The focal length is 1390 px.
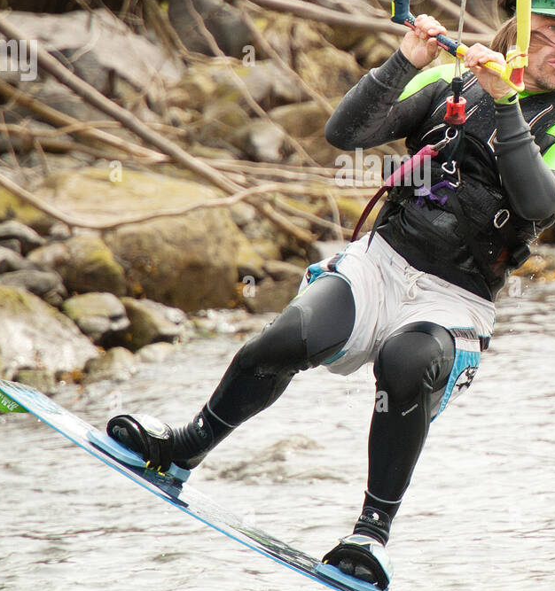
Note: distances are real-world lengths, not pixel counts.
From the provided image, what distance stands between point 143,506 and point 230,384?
2.37 meters

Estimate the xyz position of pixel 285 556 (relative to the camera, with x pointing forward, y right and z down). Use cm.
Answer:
(481, 3, 89)

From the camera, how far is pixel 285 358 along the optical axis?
15.2 feet

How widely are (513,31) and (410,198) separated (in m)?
0.71

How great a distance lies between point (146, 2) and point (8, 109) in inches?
59.6

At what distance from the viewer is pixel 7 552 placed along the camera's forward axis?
6200 millimetres

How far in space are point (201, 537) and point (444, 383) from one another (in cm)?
221

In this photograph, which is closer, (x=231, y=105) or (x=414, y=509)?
(x=414, y=509)

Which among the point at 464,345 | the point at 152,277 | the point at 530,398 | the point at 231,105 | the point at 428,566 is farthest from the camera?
the point at 231,105

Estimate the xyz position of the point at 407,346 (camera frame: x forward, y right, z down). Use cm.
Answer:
(448, 42, 16)

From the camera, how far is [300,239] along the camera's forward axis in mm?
10784

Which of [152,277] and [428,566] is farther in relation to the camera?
[152,277]

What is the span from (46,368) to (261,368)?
14.4 feet

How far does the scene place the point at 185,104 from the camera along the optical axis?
509 inches

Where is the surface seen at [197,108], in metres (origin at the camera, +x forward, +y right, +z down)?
(12.95, -0.74, -1.74)

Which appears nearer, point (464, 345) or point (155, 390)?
point (464, 345)

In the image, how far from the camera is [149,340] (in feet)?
31.2

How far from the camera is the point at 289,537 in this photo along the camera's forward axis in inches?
245

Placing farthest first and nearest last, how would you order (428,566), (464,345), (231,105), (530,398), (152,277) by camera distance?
(231,105), (152,277), (530,398), (428,566), (464,345)

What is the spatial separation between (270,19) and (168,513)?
314 inches

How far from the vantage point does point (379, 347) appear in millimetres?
4607

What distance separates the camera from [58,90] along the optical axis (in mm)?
12535

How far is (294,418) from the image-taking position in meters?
8.19
